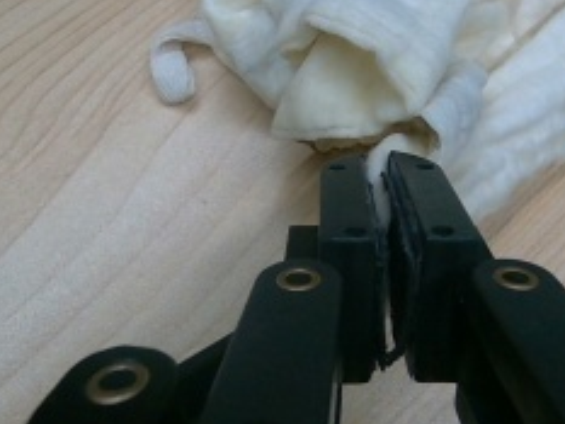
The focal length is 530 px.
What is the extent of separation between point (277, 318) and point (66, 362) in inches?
3.18

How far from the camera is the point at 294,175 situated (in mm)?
147

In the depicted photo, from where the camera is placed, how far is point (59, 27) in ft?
0.542

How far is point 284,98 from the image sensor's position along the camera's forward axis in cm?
12.6

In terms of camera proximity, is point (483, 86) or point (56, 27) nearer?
point (483, 86)

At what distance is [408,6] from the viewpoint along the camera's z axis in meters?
0.118

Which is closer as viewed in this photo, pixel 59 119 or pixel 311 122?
pixel 311 122

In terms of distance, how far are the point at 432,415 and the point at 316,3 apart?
99 mm

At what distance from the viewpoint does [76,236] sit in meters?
0.140

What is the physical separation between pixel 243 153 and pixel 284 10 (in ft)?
0.133

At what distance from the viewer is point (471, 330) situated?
0.240 feet

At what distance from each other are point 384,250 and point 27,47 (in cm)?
12.8

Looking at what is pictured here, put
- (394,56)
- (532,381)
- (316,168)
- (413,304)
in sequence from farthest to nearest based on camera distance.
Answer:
(316,168), (394,56), (413,304), (532,381)

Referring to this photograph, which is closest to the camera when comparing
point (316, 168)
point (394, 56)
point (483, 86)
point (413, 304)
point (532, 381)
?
point (532, 381)

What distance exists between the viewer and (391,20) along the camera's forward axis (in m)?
0.110

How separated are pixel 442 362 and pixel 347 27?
69mm

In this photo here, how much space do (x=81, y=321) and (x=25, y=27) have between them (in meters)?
0.092

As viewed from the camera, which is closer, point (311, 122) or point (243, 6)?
point (311, 122)

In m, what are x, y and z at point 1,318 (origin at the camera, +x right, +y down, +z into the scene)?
(-0.066, 0.025, 0.132)

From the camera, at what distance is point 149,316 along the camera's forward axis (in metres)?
0.133

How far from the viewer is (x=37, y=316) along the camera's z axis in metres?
0.133

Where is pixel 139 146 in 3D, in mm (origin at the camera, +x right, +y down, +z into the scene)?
(-39, -18, 150)

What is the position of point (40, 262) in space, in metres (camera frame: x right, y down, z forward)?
(-0.060, 0.013, 0.138)
